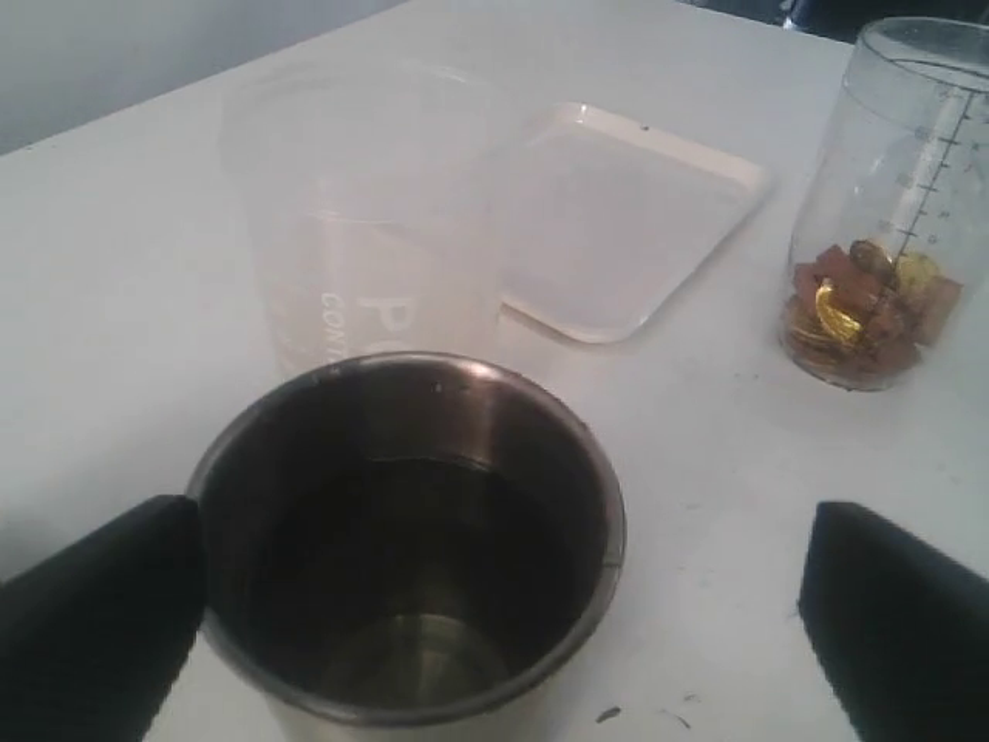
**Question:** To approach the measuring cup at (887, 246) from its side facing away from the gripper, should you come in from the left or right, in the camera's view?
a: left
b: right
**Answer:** b

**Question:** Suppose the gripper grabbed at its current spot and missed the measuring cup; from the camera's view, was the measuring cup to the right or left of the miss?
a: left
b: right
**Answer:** b

